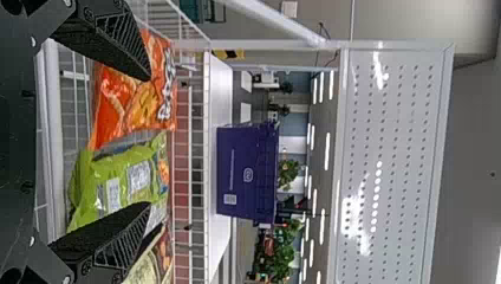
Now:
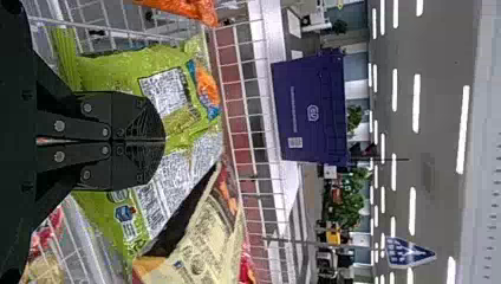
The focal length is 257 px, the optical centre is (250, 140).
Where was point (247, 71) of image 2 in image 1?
[195, 129]
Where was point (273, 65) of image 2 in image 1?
[219, 129]
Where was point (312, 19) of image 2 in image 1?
[263, 78]
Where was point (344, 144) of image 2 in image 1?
[272, 204]
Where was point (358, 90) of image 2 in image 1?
[297, 146]
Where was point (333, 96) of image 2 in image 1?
[267, 162]
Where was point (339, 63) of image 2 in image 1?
[274, 136]
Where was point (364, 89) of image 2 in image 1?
[302, 146]
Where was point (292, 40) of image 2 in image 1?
[243, 94]
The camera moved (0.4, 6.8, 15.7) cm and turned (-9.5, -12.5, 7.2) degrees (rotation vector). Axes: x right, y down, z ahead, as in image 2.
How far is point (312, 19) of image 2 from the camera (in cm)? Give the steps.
Same point in image 1: (263, 78)
Lens distortion: small
Corrected for the turn = (263, 78) rotated by (9.5, 12.5, -7.2) degrees = (312, 23)
Disparity in y = 23 − 19 = 4 px, too small to triangulate
Estimated depth ≈ 881.3 cm
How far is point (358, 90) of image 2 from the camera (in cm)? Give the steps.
Same point in image 1: (297, 146)
Lens distortion: small
Corrected for the turn = (297, 146) rotated by (9.5, 12.5, -7.2) degrees = (357, 92)
Disparity in y = 92 − 90 = 2 px, too small to triangulate
Estimated depth ≈ 1069.6 cm
